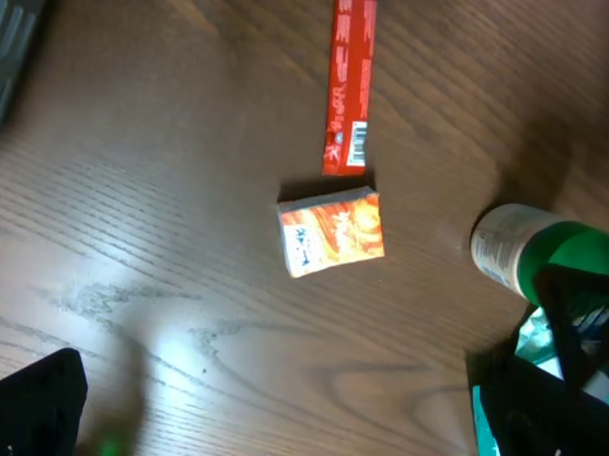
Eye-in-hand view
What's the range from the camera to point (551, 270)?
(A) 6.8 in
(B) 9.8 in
(B)
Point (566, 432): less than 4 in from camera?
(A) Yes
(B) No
(A)
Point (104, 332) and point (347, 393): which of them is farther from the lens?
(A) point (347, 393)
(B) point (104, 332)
(A)
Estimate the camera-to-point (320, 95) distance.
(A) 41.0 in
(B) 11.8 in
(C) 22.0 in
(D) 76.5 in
(B)
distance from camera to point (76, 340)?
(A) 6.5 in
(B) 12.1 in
(B)
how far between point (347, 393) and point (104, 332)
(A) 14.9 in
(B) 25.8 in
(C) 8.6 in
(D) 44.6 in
(C)
